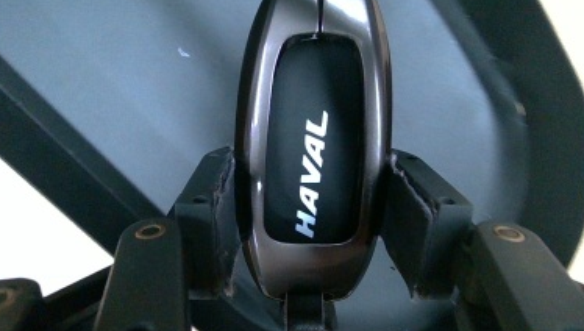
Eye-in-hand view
<question>Camera-to-pixel [227, 250] range?</question>
<answer>Roughly 7.8 centimetres.</answer>
<question>Compute the depth of the glossy dark car key fob at pixel [313, 142] in camera coordinates.</question>
<answer>Roughly 7.9 centimetres.</answer>
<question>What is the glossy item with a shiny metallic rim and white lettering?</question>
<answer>A car key fob</answer>
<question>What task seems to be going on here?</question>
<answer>A gripper is picking up a car key fob from a tray or placing it there.</answer>
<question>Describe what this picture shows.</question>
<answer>A robot gripper's black jaws hold a glossy dark key fob marked HAVAL above a dark grey tray on a white surface.</answer>
